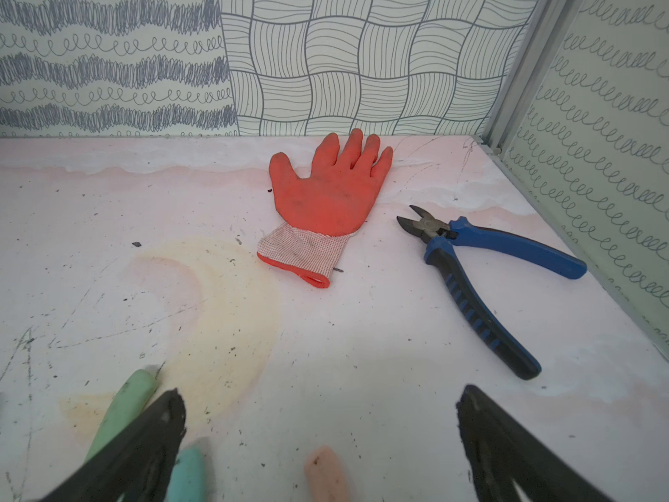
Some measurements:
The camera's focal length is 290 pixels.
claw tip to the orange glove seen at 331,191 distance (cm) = 21.1
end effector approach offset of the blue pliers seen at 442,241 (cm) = 15.0
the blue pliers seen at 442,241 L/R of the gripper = right
